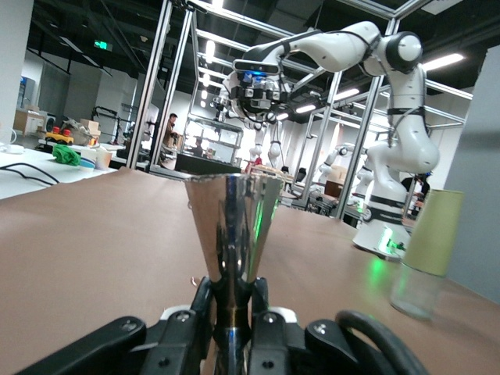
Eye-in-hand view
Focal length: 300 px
Is pulling the jigger to the left in the photo a way to move it away from the cup?
yes

Moving the center of a region of interest from the jigger over to the cup, is the horizontal move to the right or left?
right

Moving at the same steady speed straight from the camera, which could the gripper reach first, the cup or the jigger?
the jigger

Which would a lidar pulse from the camera bounce back from later: the jigger or the cup?
the cup

